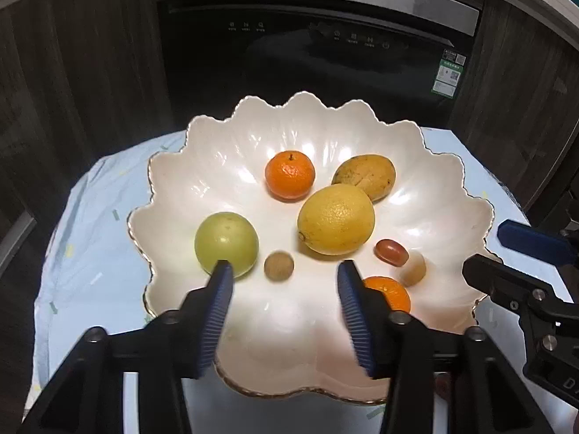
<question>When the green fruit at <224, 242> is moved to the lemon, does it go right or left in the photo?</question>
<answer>right</answer>
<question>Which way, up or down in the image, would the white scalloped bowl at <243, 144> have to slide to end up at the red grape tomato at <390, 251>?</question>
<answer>down</answer>
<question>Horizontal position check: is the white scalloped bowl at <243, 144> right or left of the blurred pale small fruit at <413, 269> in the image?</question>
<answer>left</answer>
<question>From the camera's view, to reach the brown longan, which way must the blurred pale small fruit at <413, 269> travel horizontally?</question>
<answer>left</answer>
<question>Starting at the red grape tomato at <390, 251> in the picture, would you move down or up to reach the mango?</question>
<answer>up</answer>
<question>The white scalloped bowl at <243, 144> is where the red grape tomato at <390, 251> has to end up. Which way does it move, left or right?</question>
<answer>left</answer>
